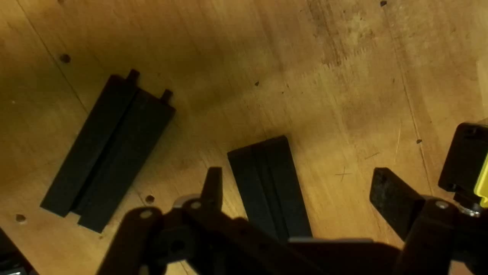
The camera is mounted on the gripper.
The scene depth at the matte black rectangular bar located at 112,103 is 25.8 cm.
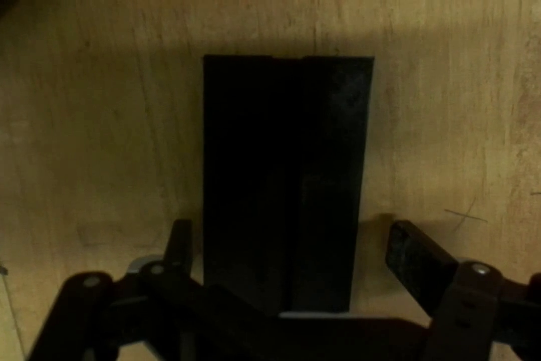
The scene depth at the matte black rectangular bar located at 286,104 is 14.3 cm.
